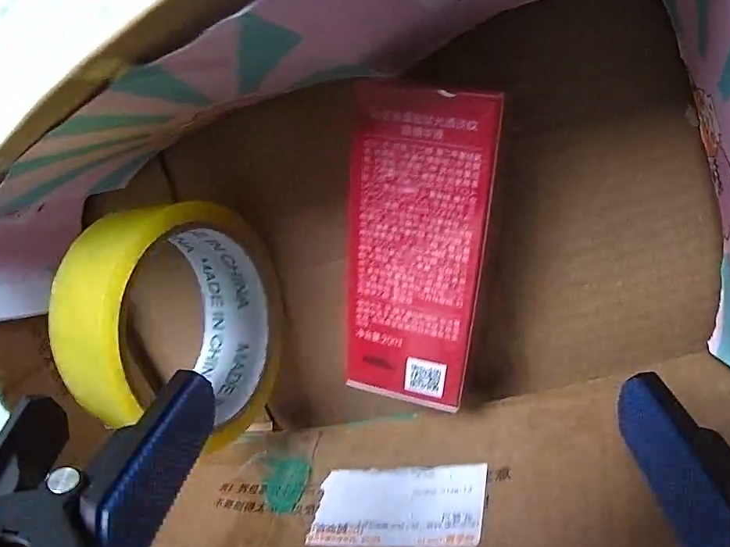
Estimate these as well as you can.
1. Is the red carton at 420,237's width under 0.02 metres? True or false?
False.
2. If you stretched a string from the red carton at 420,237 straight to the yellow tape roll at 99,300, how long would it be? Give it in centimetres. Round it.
10 centimetres.
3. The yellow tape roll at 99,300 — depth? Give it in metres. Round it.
0.12 metres.
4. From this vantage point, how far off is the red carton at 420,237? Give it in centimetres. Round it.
13 centimetres.
